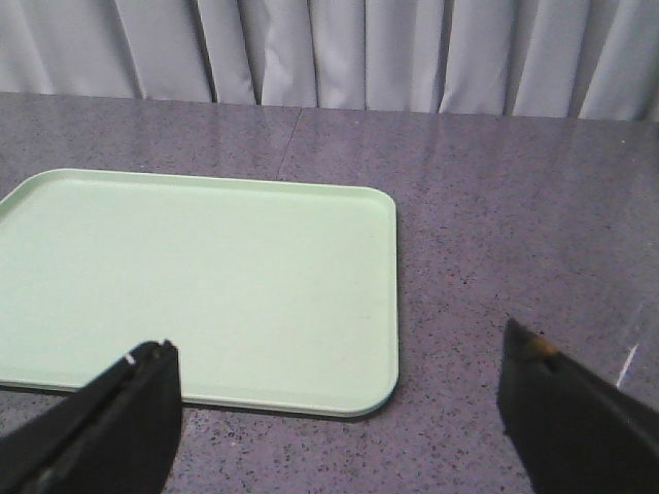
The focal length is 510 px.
1. how far away is the spot at pixel [621, 199] from the camera in this shot
[mm]
529 mm
2. Please determine how far apart the spot at pixel [607, 142] and the spot at pixel [402, 343] are. [mm]
445 mm
3. Between the spot at pixel [45, 157] and the spot at pixel [254, 233], what's closest to the camera?
the spot at pixel [254, 233]
